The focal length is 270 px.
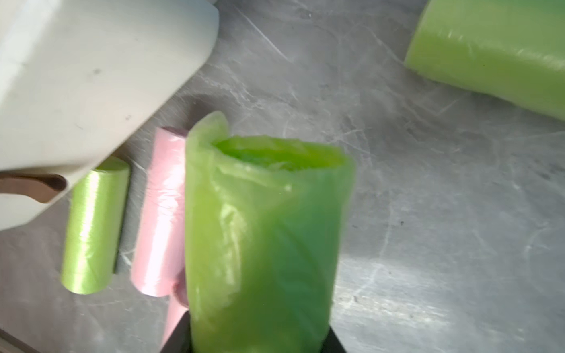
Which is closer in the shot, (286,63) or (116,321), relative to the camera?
(286,63)

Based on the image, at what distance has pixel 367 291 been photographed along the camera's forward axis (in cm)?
20.0

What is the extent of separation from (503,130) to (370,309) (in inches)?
5.17

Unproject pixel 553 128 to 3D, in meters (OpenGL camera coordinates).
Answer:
(0.141, 0.024, -0.159)

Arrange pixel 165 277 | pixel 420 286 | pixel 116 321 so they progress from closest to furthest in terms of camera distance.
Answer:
1. pixel 420 286
2. pixel 165 277
3. pixel 116 321

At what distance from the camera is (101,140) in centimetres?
15.2

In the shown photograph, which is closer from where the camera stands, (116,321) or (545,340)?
(545,340)

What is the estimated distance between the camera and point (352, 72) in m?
0.19

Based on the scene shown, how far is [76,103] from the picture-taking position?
0.11m

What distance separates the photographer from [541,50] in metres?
0.12

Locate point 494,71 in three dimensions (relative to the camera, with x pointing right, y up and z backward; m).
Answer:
(0.093, 0.044, -0.131)

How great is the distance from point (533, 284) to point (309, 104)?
0.16 m

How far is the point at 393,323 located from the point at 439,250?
0.188ft

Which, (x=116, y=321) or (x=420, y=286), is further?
(x=116, y=321)

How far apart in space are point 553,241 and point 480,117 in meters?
0.07

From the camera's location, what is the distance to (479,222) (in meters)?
0.17

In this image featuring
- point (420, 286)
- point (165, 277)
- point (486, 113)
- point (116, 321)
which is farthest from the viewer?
point (116, 321)

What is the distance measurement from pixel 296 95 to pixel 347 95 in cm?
3.6

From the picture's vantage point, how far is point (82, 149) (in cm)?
14.9

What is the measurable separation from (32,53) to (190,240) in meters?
0.08

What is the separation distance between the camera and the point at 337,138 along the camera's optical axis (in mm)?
196

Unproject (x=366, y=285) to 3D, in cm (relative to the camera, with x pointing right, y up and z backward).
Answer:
(5.7, -7.1, -20.0)

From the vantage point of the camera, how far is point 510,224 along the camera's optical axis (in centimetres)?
17.0
